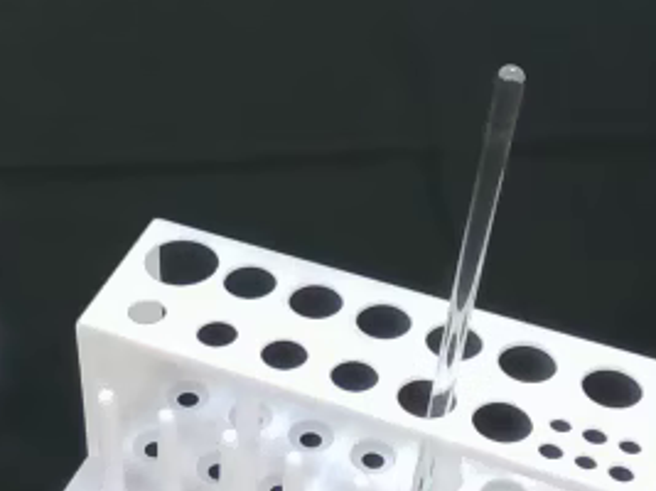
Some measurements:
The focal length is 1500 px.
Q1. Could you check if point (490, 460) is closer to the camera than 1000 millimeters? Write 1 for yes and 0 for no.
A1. 1

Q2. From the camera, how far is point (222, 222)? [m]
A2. I'd estimate 0.773 meters.

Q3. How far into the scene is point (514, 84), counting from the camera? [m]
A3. The depth is 0.443 meters.

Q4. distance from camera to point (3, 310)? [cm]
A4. Estimated at 71.6 centimeters.

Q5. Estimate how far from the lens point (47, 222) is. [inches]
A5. Maybe 30.2 inches.

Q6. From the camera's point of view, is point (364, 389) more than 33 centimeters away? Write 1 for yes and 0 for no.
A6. 1

